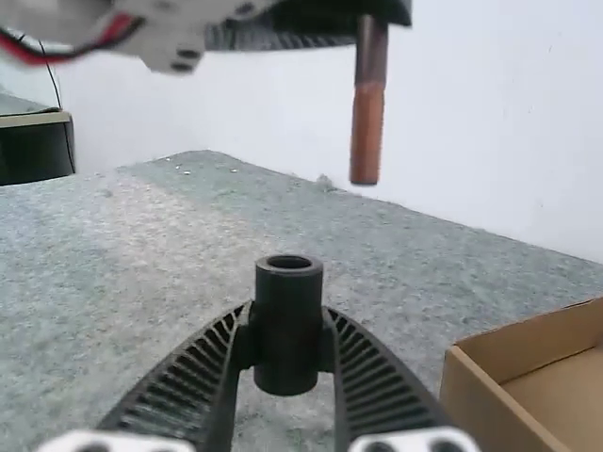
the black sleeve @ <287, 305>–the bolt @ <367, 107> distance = 6 centimeters
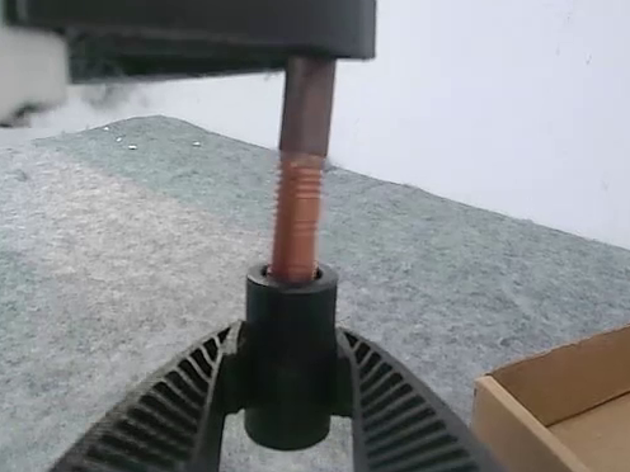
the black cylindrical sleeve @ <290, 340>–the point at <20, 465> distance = 18 centimeters
